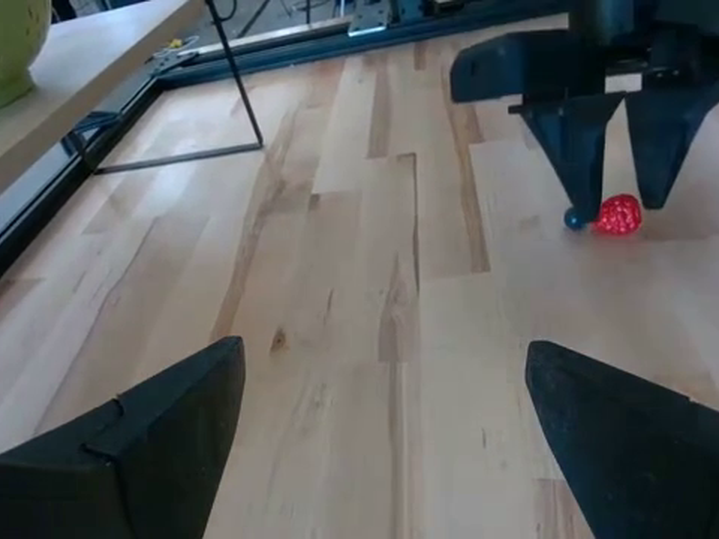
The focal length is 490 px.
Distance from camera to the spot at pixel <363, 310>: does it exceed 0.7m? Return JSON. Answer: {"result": false}
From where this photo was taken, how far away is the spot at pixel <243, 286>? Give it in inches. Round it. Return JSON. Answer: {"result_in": 13}
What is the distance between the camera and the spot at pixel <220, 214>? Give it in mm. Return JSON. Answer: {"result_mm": 400}
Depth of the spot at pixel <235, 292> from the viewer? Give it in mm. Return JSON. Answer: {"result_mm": 321}
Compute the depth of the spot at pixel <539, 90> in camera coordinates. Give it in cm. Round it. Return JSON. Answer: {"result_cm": 22}
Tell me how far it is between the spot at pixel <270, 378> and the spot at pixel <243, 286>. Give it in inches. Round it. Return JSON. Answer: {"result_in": 3}
